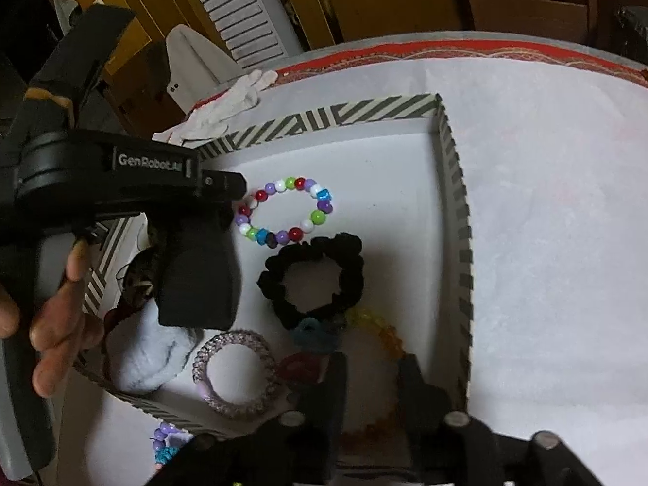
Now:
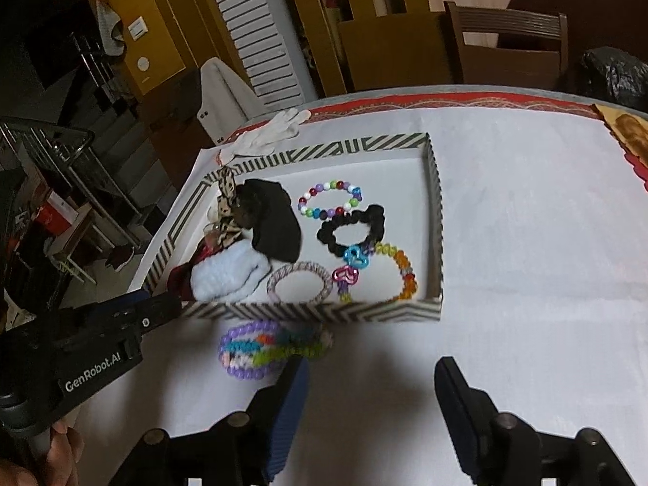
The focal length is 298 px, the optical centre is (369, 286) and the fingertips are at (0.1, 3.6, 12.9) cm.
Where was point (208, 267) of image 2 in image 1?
[120, 339]
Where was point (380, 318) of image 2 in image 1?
[358, 473]
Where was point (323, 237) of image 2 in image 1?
[268, 288]
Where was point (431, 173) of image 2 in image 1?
[445, 160]
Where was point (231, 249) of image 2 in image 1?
[144, 312]
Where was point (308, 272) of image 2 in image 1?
[247, 349]
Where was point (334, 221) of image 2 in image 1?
[285, 256]
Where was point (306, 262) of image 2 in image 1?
[245, 332]
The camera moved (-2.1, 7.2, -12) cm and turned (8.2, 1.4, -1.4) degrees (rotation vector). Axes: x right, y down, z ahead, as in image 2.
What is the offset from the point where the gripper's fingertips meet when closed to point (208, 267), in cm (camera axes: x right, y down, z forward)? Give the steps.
In image 1: (120, 339)
Lens distortion: too large to triangulate
Depth by eye: about 26.0 cm
Right of the camera: about -15.7 cm
Down from the camera: about -1.8 cm
From the fingertips = (right, down, depth) - fingertips = (-15.7, -1.8, 26.0) - (0.1, 3.6, 12.9) = (-15.8, -5.4, 13.1) cm
Between the fingers? no
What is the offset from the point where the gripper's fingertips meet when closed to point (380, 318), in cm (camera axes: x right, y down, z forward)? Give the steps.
In image 1: (358, 473)
Lens distortion: large, but it has little effect on this depth
Corrected for the turn = (358, 473) rotated by (-8.2, -1.4, 1.4) degrees = (343, 539)
Disparity in y = 539 - 318 = 221 px
Pixels from centre = 539 - 286 = 253 px
Depth = (focal length * move down - pixels from centre * move ahead) / disparity = (298 * 7.2 - 253 * (-12)) / 221 = (2145.6 - (-3036)) / 221 = 5181.6 / 221 = 23.4 cm
Right of the camera = (x - centre x) * depth / focal length = (380 - 369) * 23.4 / 298 = 0.9 cm
Down from the camera = (y - centre y) * depth / focal length = (318 - 286) * 23.4 / 298 = 2.5 cm
From the fingertips = (right, down, depth) - fingertips = (0.9, 2.5, 23.4) - (0.1, 3.6, 12.9) = (0.8, -1.1, 10.5) cm
Between the fingers? no
